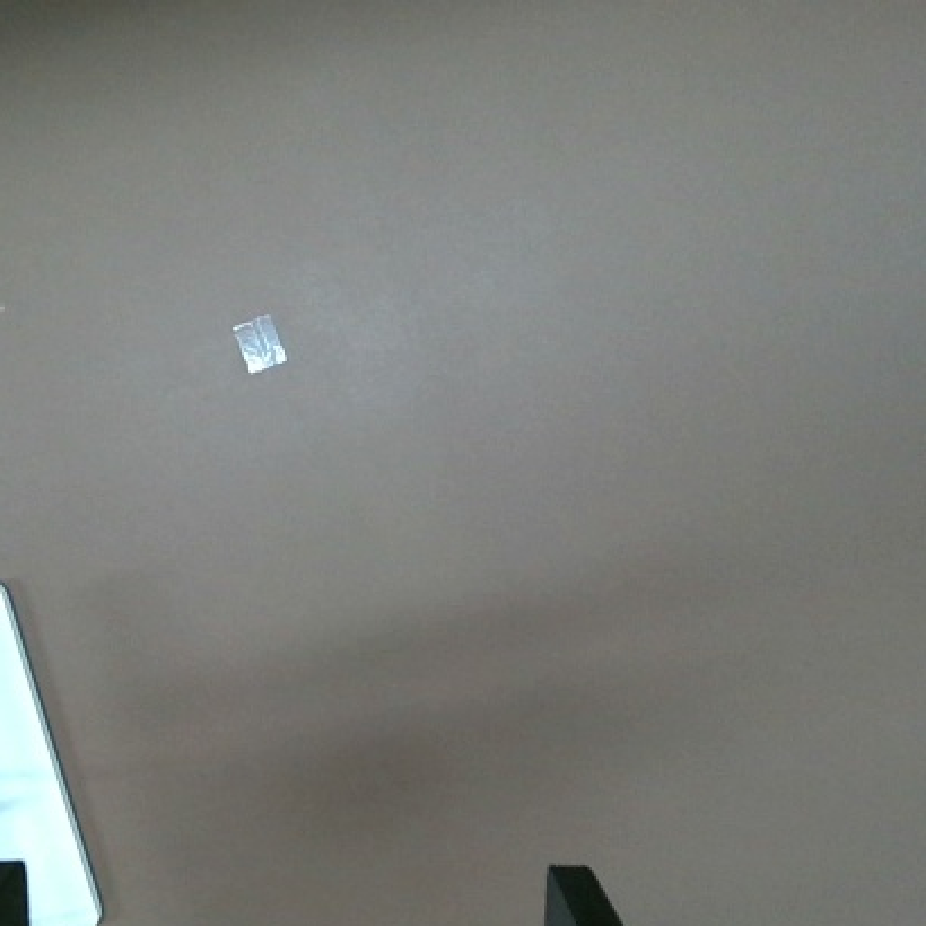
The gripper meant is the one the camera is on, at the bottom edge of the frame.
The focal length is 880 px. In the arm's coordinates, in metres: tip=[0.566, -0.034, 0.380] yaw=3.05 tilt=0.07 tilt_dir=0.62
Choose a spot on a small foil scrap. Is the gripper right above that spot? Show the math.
Small foil scrap: pixel (256, 337)
Spot straight below the gripper: (364, 567)
Offset right in the image ≈ -0.064 m
Offset up in the image ≈ 0.142 m
Image right, in the arm's axes = (cos(yaw), sin(yaw)) = (cos(3.05), sin(3.05)) = (-0.996, 0.091)
Image up, in the arm's axes = (-sin(yaw), cos(yaw)) = (-0.091, -0.996)
Move = offset right * image right + offset up * image up = -0.064 * (-0.996, 0.091) + 0.142 * (-0.091, -0.996) = (0.051, -0.147) m
New position = tip + move = (0.566, -0.034) + (0.051, -0.147) = (0.617, -0.181) m
Distance to move = sqrt(0.051^2 + (-0.147)^2) = 0.156 m
Lined up (within 0.02 m)? 0.156 >= 0.02, so no
